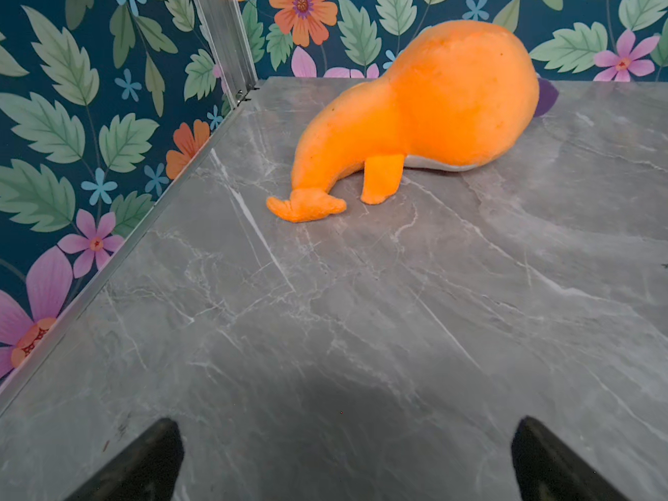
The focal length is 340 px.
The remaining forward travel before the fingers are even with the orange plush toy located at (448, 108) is 19.2 centimeters.
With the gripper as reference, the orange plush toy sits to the right.
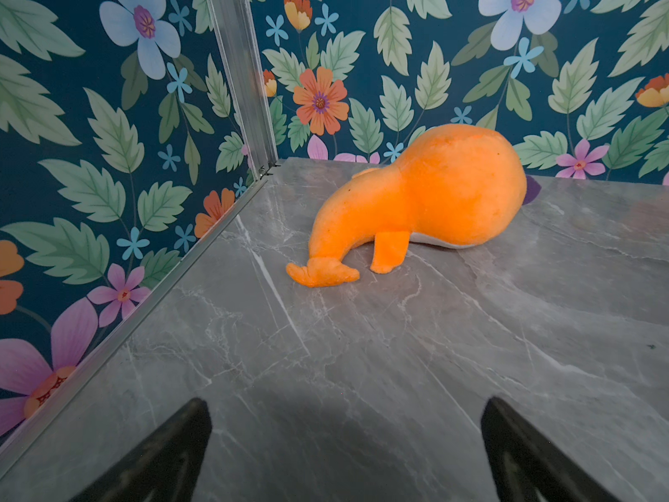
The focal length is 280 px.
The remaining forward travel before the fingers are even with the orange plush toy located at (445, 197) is 16.0 centimeters.
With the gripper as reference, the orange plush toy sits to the right.
